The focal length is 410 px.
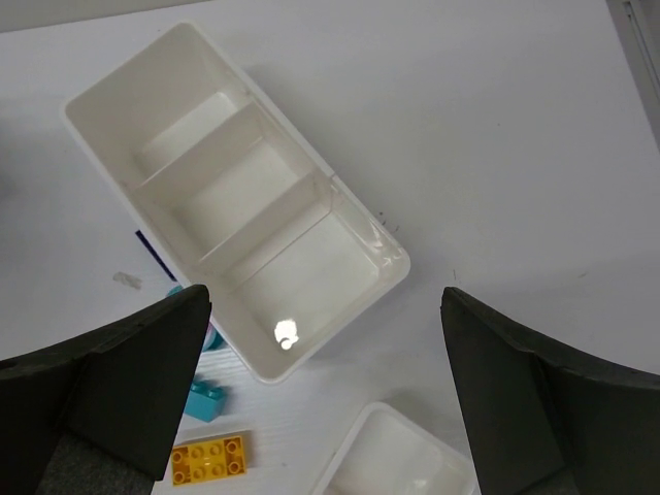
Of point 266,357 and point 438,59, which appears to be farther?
point 438,59

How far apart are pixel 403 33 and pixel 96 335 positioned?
45.3 cm

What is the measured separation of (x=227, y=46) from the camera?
0.448 meters

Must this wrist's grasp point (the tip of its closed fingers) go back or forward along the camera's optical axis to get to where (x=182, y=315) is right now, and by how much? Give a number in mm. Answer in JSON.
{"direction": "back", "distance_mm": 23}

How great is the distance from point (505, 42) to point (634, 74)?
141 millimetres

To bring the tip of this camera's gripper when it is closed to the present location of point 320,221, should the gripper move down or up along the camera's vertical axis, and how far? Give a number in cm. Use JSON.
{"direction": "up", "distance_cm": 4.2}

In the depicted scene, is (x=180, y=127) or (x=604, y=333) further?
(x=180, y=127)

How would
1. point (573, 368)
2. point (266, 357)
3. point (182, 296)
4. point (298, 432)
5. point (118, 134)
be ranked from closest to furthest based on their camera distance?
point (573, 368), point (182, 296), point (266, 357), point (298, 432), point (118, 134)

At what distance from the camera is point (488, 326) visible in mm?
102

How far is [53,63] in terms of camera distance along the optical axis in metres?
0.450

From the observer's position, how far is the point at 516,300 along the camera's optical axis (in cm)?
38.2

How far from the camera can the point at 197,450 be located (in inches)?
13.46

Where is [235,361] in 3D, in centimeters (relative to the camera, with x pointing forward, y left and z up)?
(37.7, 9.7, -10.9)

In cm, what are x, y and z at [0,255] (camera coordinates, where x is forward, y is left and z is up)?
(40.5, 34.3, -1.1)

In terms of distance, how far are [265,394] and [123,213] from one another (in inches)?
9.11

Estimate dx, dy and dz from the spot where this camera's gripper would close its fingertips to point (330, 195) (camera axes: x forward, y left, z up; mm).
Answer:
(210, 2, 63)

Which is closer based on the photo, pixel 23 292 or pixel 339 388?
pixel 339 388

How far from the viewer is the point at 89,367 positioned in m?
0.080

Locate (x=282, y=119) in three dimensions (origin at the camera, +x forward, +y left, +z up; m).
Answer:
(0.328, 0.046, 0.102)

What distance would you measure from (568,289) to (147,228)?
377 mm

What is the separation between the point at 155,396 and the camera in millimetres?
108

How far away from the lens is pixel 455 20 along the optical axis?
17.64 inches

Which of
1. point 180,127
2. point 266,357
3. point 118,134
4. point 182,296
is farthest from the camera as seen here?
point 180,127

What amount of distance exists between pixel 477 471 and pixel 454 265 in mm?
292

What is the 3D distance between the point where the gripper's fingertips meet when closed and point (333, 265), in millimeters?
244

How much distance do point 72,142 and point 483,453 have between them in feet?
1.595

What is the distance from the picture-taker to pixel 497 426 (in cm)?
9.6
